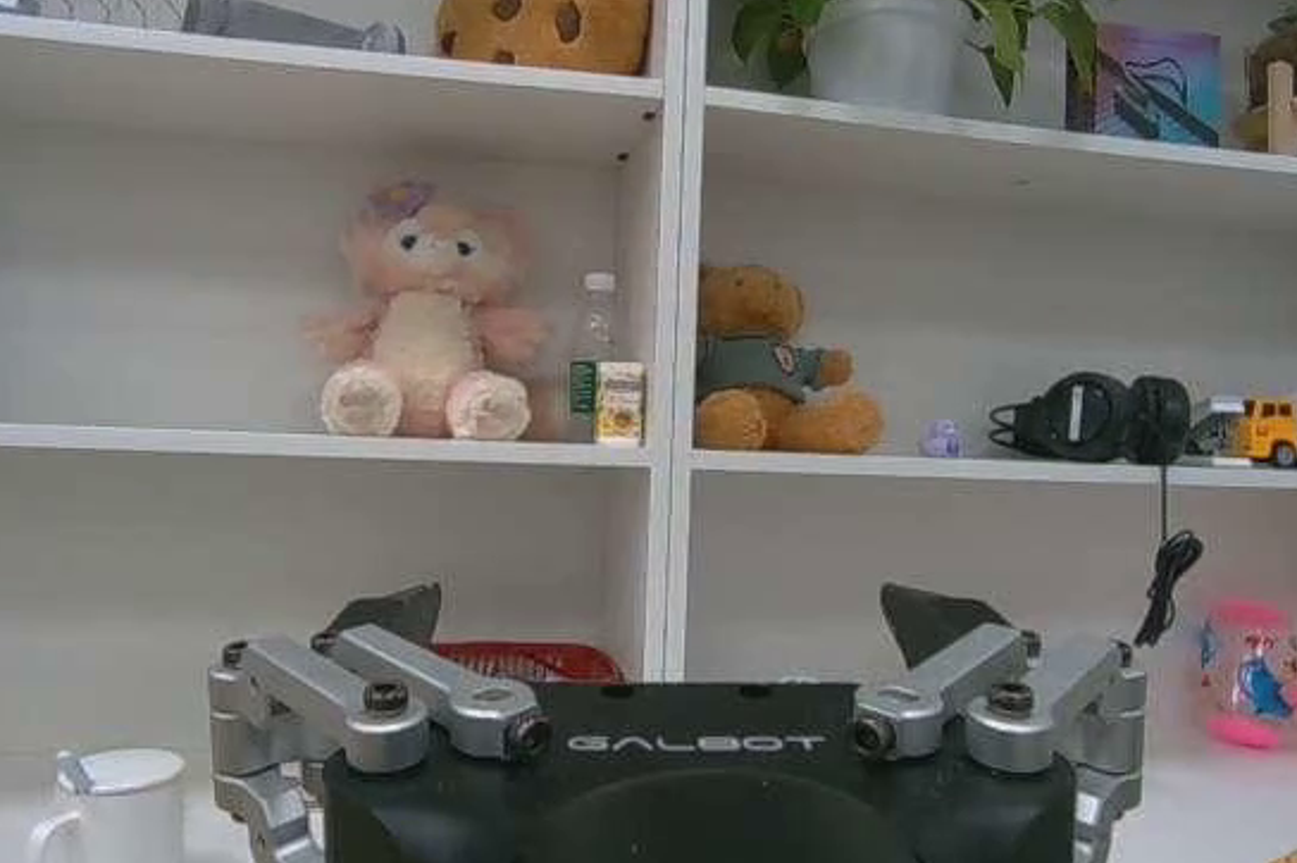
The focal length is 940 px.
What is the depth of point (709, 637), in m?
1.11
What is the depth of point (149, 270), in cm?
100.6
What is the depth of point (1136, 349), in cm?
123.6
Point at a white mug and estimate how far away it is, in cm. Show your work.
Location: (118, 835)
Edges: (29, 839), (184, 839)
Span in the image = 184 - 29 = 155 px
Actual span ~ 10.5 cm
Depth = focal length * actual span / span in the image = 940 * 10.5 / 155 = 63.7 cm
